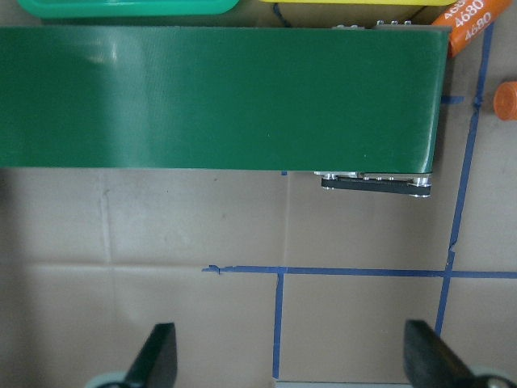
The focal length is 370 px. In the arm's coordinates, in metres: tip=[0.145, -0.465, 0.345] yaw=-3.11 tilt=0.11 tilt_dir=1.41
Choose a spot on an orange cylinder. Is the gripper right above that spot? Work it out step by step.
Orange cylinder: pixel (469, 16)
Where the gripper would land: (275, 185)
Gap right in the picture ~ 0.210 m
Gap up in the picture ~ 0.194 m
Picture right, in the arm's axes = (cos(yaw), sin(yaw)) = (cos(-3.11), sin(-3.11)) = (-1.000, -0.032)
Picture up, in the arm's axes = (-sin(yaw), cos(yaw)) = (0.032, -1.000)
Move = gap right * picture right + gap up * picture up = 0.210 * (-1.000, -0.032) + 0.194 * (0.032, -1.000) = (-0.204, -0.201) m
New position = tip + move = (0.145, -0.465) + (-0.204, -0.201) = (-0.059, -0.666) m
Distance to move = sqrt((-0.204)**2 + (-0.201)**2) = 0.286 m
Lined up (within 0.02 m)? 0.286 >= 0.02, so no
